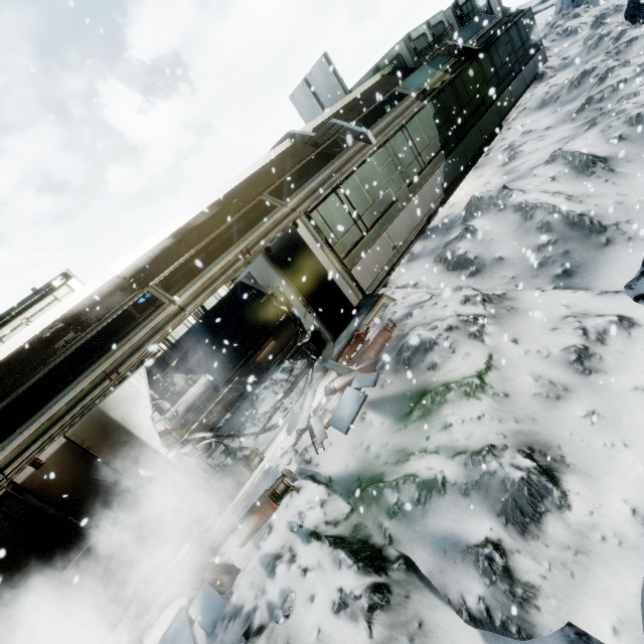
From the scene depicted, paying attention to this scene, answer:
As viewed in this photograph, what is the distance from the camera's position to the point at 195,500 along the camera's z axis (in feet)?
18.9

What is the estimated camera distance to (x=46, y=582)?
4773 mm

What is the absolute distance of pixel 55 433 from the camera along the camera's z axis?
5.14 m

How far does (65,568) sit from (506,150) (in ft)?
50.6

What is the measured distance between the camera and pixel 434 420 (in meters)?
4.65

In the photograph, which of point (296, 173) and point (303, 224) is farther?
point (296, 173)

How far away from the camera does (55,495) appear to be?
505cm

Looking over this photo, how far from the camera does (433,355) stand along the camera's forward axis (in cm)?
545

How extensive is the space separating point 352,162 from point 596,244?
6008mm

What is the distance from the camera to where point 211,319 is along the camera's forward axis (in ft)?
47.9

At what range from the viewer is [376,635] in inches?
126

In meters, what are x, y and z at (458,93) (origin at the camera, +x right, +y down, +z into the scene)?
(4.90, -8.23, 11.57)

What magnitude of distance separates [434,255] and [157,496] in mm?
8127

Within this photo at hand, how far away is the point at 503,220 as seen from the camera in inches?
299

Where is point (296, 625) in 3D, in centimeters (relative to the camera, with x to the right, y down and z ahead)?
(-27, 323, 343)

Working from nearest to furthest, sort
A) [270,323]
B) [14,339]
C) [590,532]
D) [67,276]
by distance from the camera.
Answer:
[590,532] < [14,339] < [67,276] < [270,323]

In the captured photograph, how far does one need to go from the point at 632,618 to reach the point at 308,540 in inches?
127

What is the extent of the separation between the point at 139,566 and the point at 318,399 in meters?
4.09

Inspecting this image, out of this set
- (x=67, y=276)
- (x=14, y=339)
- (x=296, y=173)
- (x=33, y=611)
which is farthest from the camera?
(x=296, y=173)

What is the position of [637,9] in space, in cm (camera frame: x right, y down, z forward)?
(1395, -1382, 1424)

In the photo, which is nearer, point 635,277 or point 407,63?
point 635,277

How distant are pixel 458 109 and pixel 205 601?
15.0m

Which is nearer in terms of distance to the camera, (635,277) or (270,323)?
(635,277)
